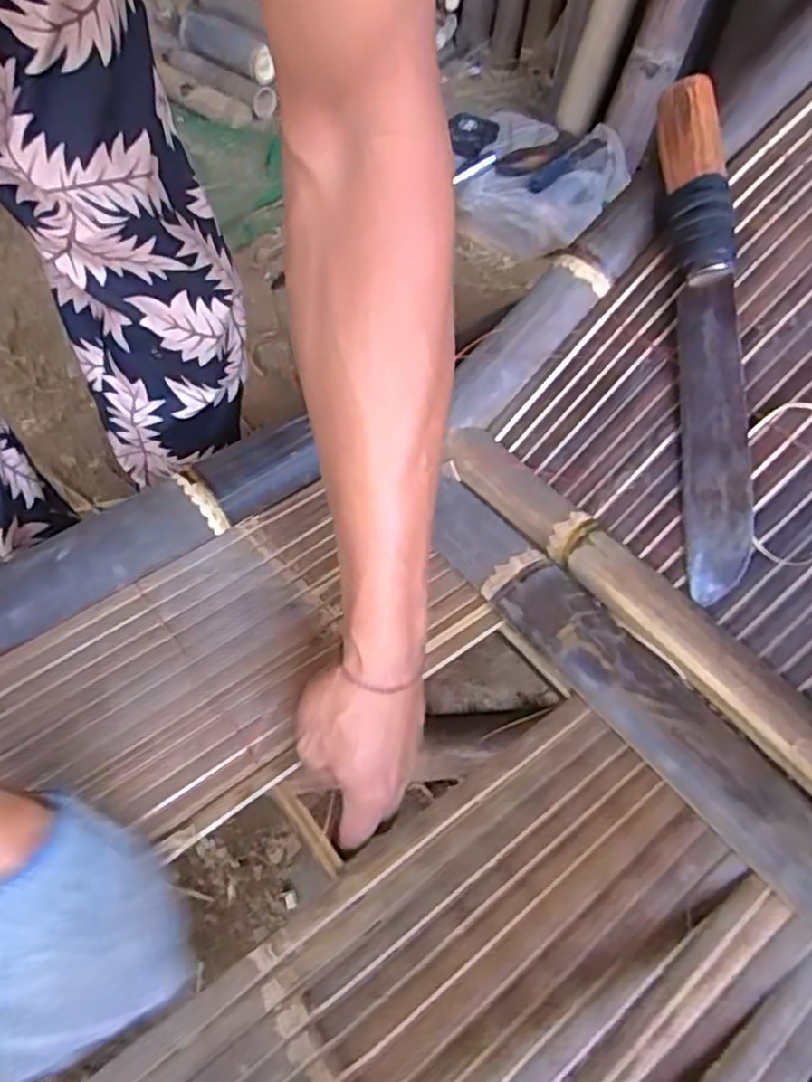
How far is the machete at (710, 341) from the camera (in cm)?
43.9
